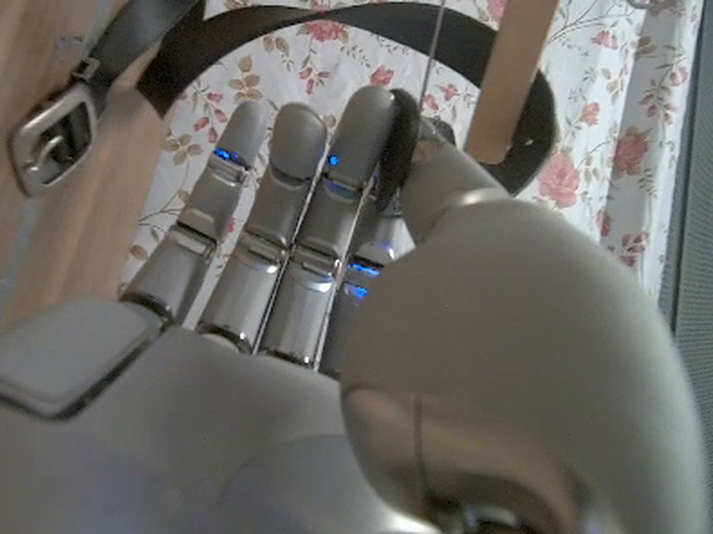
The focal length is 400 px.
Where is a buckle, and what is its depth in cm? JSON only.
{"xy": [51, 143], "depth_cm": 25.3}
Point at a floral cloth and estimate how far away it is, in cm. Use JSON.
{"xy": [621, 47], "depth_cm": 72.4}
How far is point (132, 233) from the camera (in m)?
0.519
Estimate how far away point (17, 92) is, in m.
0.221
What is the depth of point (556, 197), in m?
0.667
